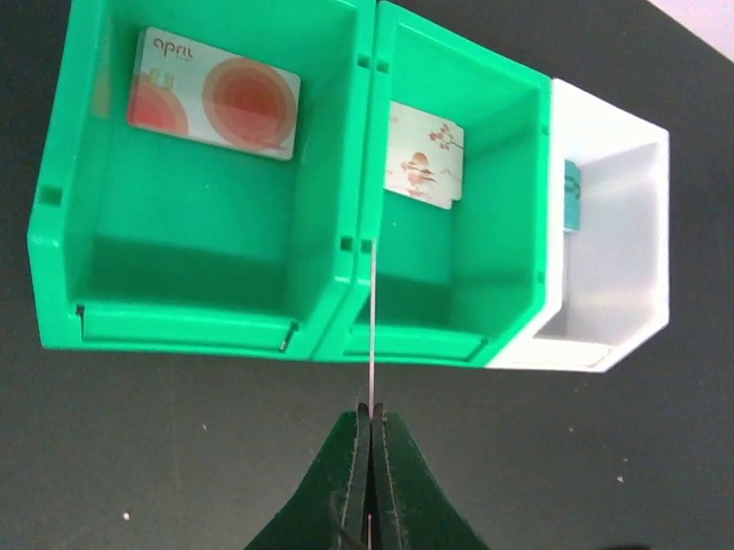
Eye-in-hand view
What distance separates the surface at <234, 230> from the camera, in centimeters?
25.5 centimeters.
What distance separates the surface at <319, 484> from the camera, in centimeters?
6.3 centimeters.
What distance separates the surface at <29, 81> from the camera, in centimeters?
21.7 centimeters.
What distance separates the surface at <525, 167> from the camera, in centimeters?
26.8 centimeters.
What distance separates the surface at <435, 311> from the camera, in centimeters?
31.0 centimeters.
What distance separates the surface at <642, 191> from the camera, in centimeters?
32.6 centimeters.
